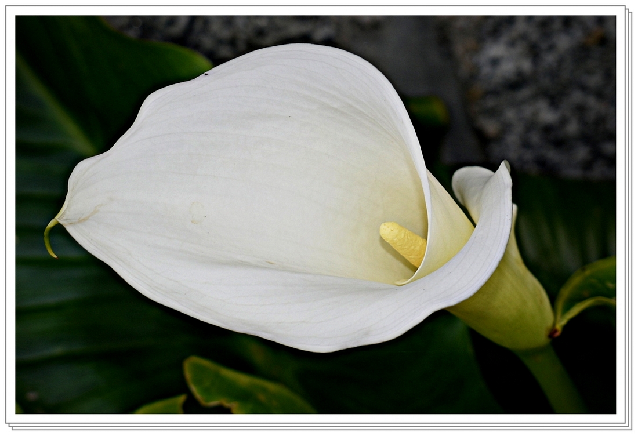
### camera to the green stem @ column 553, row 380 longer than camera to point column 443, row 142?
no

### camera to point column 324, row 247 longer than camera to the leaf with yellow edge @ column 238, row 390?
no

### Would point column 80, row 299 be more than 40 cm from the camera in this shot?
no

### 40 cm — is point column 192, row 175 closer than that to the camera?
yes

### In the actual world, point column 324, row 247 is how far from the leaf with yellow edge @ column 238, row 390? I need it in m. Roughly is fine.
0.08

